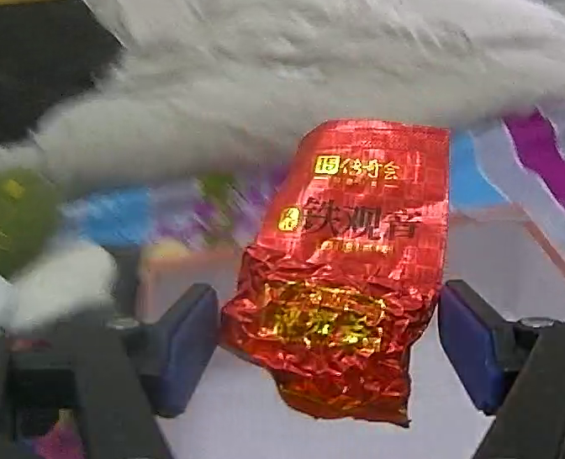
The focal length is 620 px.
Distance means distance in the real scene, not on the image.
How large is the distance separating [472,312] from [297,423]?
1.298 feet

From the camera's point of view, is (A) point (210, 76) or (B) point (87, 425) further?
(A) point (210, 76)

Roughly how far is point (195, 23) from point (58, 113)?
39.6 cm

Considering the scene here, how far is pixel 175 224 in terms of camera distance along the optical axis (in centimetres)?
70.7

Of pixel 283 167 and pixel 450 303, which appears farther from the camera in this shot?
pixel 283 167

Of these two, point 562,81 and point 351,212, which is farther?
point 562,81

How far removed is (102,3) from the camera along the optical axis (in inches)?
41.09

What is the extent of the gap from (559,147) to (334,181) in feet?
2.243

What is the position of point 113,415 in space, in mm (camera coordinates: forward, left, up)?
(73, 21, -23)

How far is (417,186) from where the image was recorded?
0.166m

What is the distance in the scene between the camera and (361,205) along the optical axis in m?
0.163

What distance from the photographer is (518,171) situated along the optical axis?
2.377ft

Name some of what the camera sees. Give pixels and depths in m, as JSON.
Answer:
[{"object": "shiny red foil tea packet", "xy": [345, 266], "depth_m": 0.149}]

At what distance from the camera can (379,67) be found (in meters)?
0.875

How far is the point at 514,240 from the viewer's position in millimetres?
498

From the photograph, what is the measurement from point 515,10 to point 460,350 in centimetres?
111.7

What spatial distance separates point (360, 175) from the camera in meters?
0.170

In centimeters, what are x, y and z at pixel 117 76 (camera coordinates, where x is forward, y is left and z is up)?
(92.7, 25.8, 23.1)
